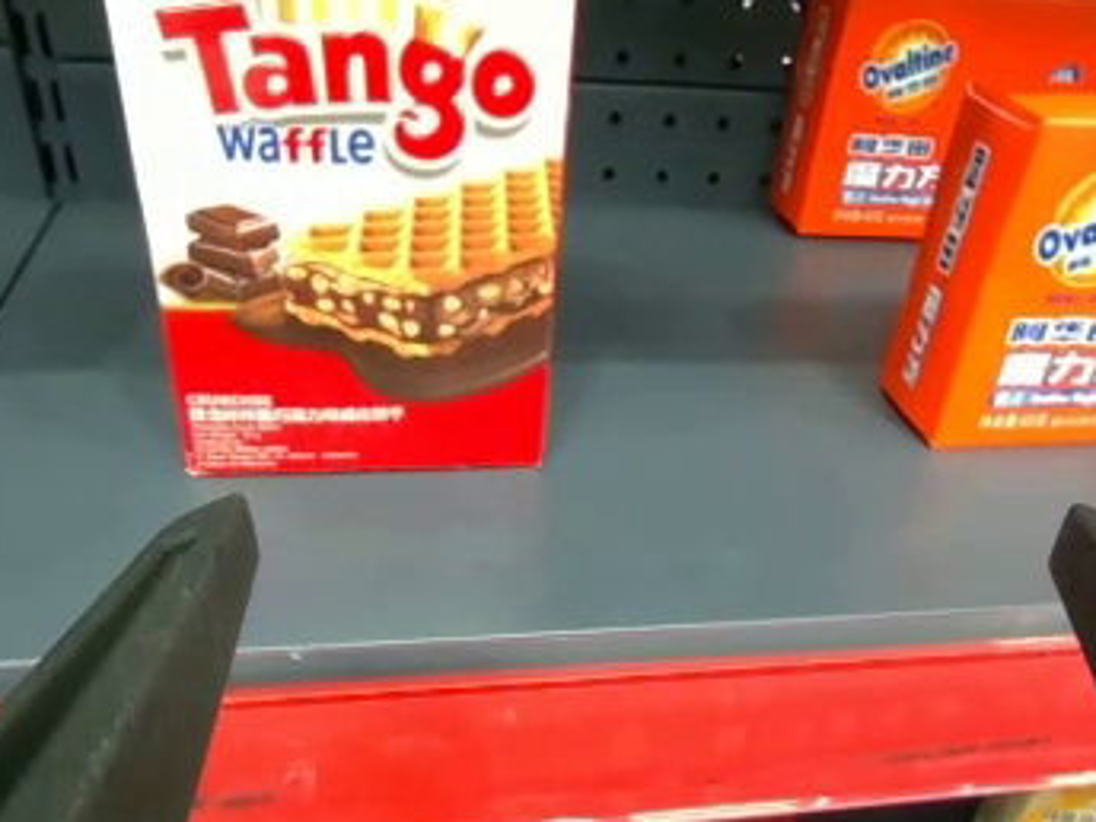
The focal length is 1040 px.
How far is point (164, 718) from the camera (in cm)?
9.6
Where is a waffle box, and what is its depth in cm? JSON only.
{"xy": [355, 215], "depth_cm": 26.8}
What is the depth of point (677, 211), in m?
0.515
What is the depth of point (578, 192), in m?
0.514
